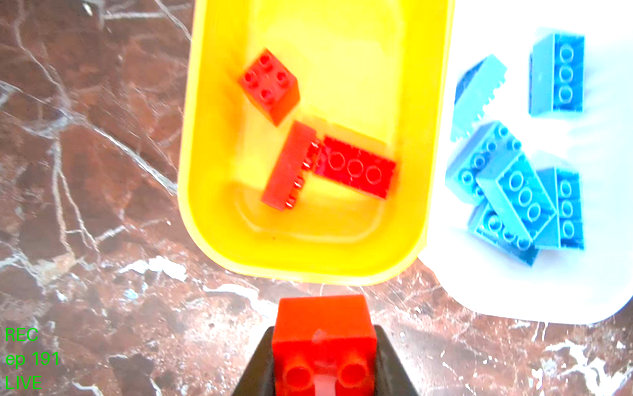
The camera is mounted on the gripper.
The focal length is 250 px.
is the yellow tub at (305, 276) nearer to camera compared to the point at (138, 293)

yes

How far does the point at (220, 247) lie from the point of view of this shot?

approx. 16.5 centimeters

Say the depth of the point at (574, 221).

approx. 20.6 centimeters

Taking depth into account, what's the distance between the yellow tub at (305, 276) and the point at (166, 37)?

approx. 22.3 centimeters

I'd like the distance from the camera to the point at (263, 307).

approx. 22.7 centimeters

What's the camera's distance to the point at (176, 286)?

approx. 22.4 centimeters

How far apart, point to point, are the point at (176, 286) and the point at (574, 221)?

approx. 34.5 centimeters

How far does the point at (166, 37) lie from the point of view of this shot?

approx. 22.3 centimeters

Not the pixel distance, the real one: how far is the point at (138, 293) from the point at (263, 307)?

approx. 10.6 centimeters

